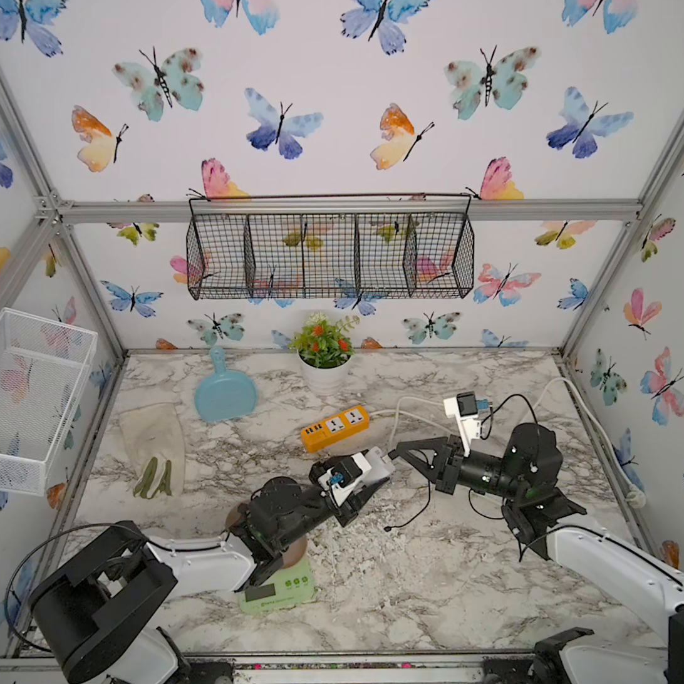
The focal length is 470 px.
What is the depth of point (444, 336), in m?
1.24
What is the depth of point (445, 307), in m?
1.17
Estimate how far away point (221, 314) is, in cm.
119.1
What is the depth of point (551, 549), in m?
0.60
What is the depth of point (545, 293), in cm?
113.8
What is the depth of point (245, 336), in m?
1.24
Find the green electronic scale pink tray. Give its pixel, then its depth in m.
(292, 585), 0.839 m
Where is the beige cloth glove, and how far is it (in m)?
(150, 431), 1.064 m
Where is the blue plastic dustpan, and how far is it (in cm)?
(223, 394), 113.6 cm
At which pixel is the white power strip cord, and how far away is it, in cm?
(639, 500), 97.6 cm
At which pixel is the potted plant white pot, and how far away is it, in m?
(322, 381), 1.103 m
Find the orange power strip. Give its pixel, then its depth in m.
(355, 419), 1.059 m
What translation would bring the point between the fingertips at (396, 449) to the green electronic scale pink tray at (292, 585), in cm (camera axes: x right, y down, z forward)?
-17.1, 25.2, 8.8
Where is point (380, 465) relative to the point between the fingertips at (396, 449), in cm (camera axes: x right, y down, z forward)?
-2.6, 2.5, 0.0
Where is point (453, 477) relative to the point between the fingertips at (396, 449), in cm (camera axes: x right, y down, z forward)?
7.1, 3.3, -7.0
